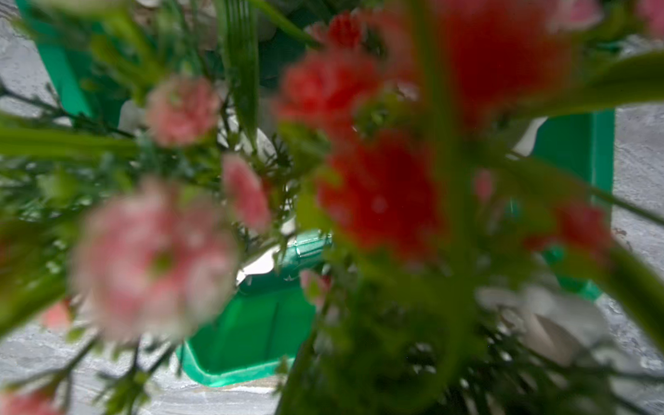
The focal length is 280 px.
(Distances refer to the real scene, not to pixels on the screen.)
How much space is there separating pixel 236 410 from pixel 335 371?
272 millimetres

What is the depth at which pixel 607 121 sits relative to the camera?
0.13 m

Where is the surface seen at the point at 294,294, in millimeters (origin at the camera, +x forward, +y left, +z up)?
(219, 30, -63)

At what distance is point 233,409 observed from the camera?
0.26m

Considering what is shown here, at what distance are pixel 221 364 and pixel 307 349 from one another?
0.12m

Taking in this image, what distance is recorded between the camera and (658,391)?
0.844 ft

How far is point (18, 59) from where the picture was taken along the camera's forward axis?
173 mm

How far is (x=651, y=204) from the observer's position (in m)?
0.21

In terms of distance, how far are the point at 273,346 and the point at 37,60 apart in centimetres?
22.5

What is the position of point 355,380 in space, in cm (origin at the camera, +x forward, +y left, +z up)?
(4.4, -0.4, -2.5)

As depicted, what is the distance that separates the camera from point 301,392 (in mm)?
69

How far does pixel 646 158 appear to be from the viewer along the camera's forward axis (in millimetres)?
195

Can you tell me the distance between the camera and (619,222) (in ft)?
0.69

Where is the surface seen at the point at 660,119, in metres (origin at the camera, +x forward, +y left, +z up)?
(0.188, -0.224, 0.056)

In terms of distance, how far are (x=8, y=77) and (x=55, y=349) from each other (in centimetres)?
19.8

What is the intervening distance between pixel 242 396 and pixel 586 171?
0.961 ft

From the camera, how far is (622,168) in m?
0.20

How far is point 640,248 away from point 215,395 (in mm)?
367
